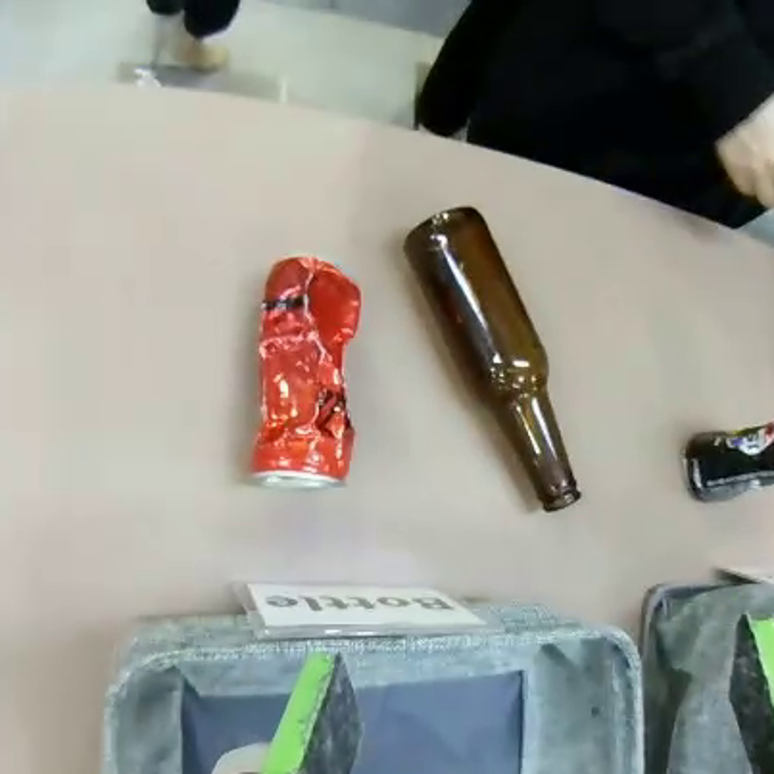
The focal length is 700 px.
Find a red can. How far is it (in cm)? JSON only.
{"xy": [310, 308], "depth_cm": 36.0}
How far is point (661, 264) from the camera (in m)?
0.535
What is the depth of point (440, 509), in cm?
42.0
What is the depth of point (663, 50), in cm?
42.4
